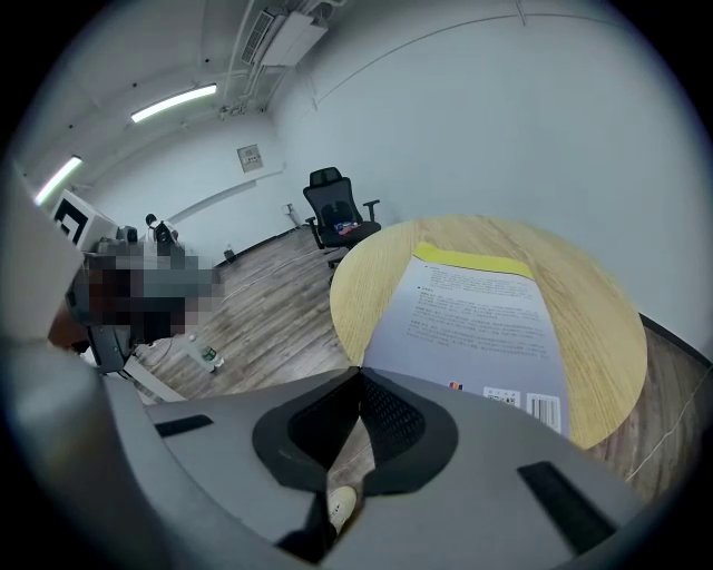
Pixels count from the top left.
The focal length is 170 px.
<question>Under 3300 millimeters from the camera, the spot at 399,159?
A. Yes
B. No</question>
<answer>A. Yes</answer>
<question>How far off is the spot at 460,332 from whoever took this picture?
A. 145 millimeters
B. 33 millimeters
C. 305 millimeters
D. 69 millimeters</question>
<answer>A. 145 millimeters</answer>
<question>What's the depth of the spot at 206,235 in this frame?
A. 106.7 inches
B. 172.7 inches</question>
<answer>A. 106.7 inches</answer>
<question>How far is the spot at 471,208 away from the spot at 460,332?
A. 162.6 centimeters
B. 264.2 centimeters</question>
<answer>A. 162.6 centimeters</answer>
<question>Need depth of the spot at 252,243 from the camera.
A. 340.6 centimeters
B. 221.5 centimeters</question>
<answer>A. 340.6 centimeters</answer>
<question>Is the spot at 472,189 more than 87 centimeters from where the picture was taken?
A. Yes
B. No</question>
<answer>A. Yes</answer>
